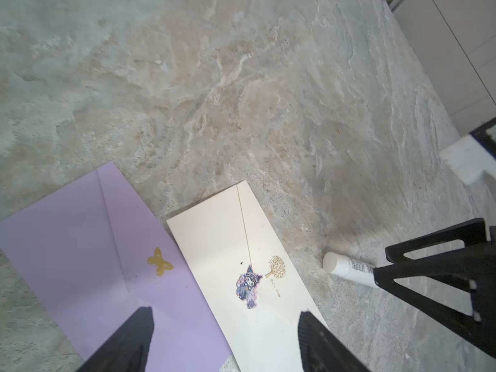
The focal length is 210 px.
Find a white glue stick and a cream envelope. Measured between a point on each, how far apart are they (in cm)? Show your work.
White glue stick: pixel (354, 270), depth: about 25.7 cm
Cream envelope: pixel (214, 229), depth: about 23.3 cm
Offset in the image plane: about 18.1 cm
Depth offset = 25.7 - 23.3 = 2.4 cm
Total distance = sqrt(offset in the image plane^2 + depth offset^2) = sqrt(18.1^2 + 2.4^2) = 18.3 cm
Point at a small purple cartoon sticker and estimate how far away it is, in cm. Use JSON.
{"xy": [246, 283], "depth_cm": 22.7}
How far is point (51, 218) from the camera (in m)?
0.191
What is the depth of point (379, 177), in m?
0.340
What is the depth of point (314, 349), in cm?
7.8
